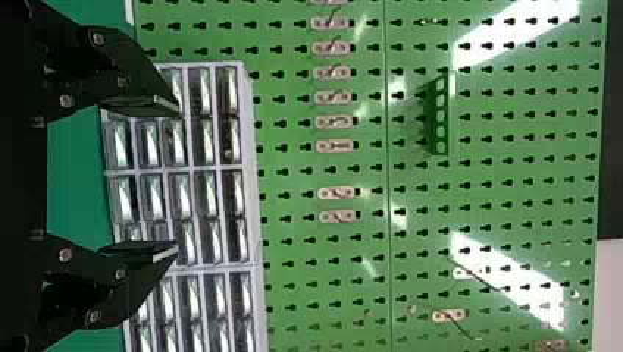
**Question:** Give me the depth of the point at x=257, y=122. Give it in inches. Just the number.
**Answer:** 27.3

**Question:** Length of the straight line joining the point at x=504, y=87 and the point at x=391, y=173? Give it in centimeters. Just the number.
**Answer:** 32.5

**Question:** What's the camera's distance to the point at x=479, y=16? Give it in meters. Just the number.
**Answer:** 0.694

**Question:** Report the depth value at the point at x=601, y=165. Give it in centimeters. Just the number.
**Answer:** 82.9

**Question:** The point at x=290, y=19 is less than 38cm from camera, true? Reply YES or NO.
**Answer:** NO

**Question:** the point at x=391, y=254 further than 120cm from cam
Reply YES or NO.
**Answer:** NO

